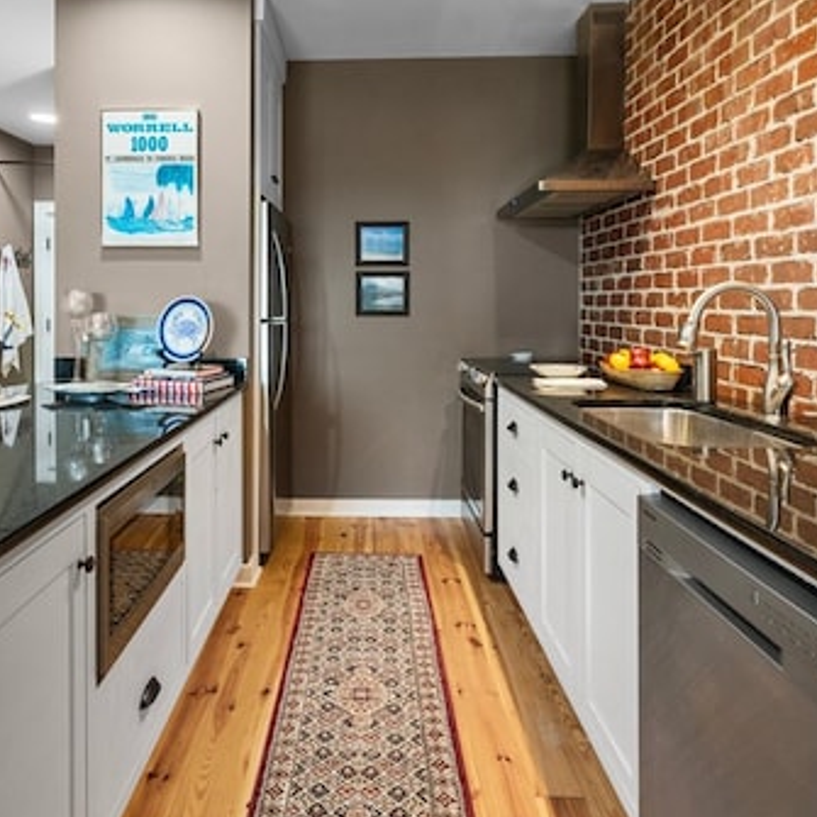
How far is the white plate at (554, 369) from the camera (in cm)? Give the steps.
Edges: (529, 369), (587, 370)
True span ≈ 24.8 cm
Apparent span = √((587 - 529)² + (370 - 369)²) = 58 px
Focal length ≈ 700 px
Distance = focal length × true span / apparent span = 700 × 24.8 / 58 = 299.3 cm
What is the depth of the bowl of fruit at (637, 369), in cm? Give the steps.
Edges: (600, 361), (684, 375)
True span ≈ 30.8 cm
Apparent span = √((684 - 600)² + (375 - 361)²) = 85 px
Distance = focal length × true span / apparent span = 700 × 30.8 / 85 = 253.6 cm
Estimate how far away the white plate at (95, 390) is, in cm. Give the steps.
Edges: (52, 391), (131, 385)
True span ≈ 26.9 cm
Apparent span = √((131 - 52)² + (391 - 385)²) = 79 px
Distance = focal length × true span / apparent span = 700 × 26.9 / 79 = 238.4 cm
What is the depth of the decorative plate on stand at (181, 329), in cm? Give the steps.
Edges: (184, 296), (184, 362)
True span ≈ 27.9 cm
Apparent span = 362 - 296 = 66 px
Distance = focal length × true span / apparent span = 700 × 27.9 / 66 = 295.9 cm
